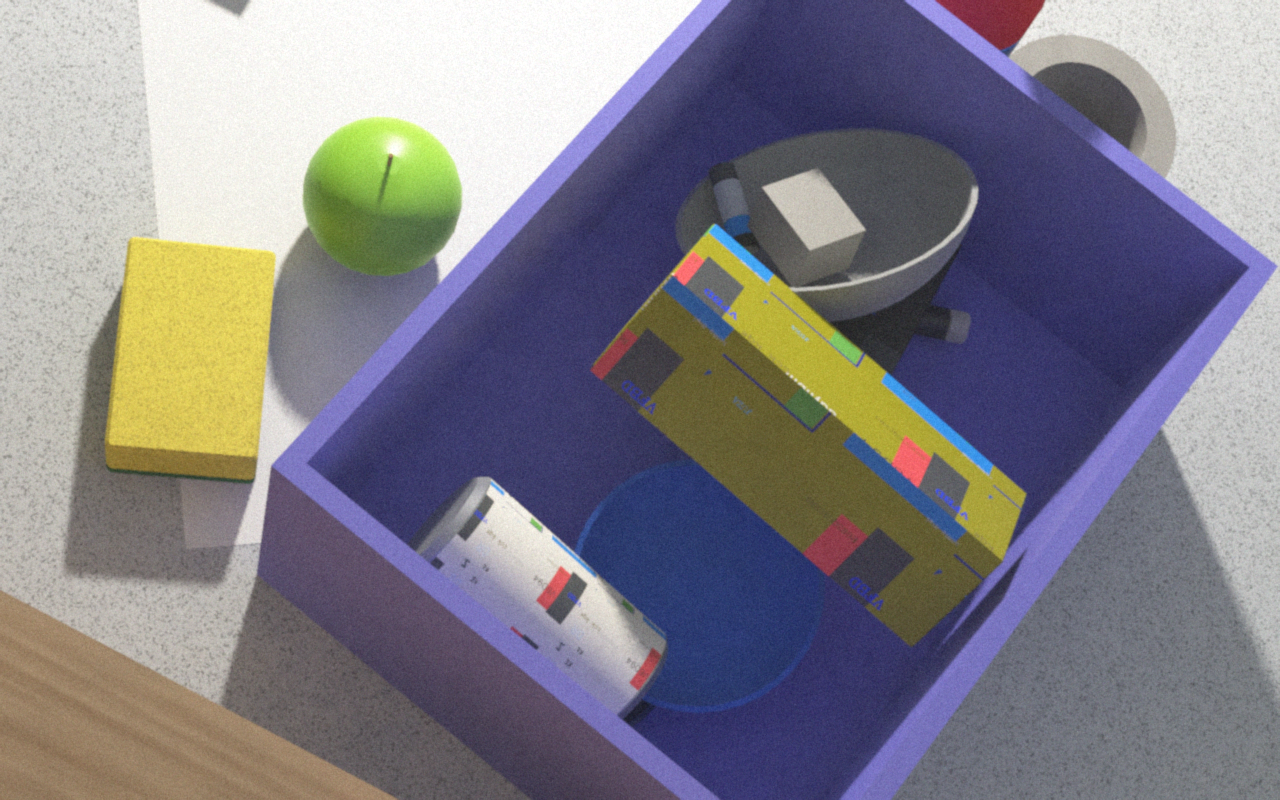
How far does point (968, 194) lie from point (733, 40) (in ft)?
0.509

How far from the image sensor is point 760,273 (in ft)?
3.688

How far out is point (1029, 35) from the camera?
1376mm

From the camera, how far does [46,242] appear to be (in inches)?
47.93

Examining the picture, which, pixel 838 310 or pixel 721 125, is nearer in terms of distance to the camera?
pixel 838 310

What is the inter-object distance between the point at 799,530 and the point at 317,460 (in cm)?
22.7

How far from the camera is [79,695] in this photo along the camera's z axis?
2.929 ft

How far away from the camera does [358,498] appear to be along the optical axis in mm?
1197

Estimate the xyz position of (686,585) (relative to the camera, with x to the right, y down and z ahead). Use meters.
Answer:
(0.023, 0.093, 1.184)

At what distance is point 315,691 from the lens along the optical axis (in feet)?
3.813

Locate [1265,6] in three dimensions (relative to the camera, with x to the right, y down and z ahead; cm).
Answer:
(37.7, -23.7, 141.5)

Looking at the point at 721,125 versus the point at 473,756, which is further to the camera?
the point at 721,125

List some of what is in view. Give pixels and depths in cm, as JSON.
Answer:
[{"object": "can", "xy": [543, 593], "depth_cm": 107.2}, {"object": "battery", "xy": [732, 205], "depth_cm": 121.5}]

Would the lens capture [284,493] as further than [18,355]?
No

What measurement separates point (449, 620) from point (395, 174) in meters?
0.267

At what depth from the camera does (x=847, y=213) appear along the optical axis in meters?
1.189

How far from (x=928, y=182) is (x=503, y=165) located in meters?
0.232

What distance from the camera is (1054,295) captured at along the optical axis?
4.188ft
